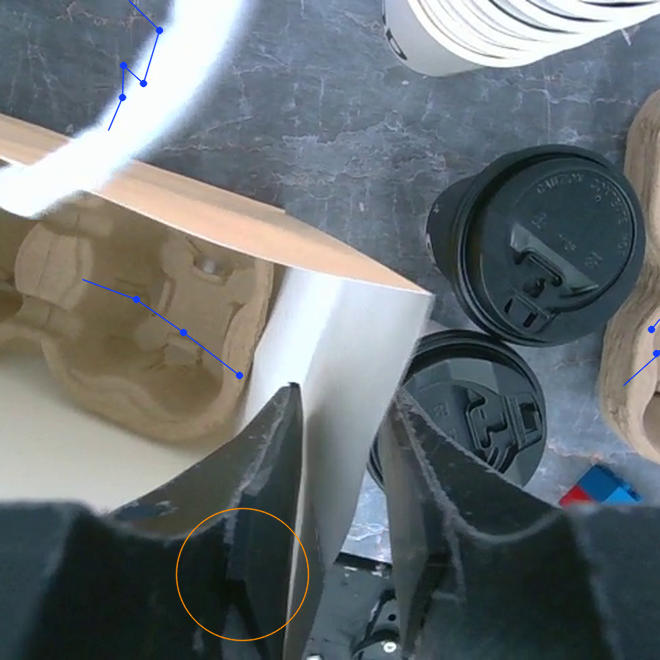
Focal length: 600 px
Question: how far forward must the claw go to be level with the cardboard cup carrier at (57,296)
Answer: 0.104 metres

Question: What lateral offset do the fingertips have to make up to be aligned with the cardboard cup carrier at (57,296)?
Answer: 0.132 metres left

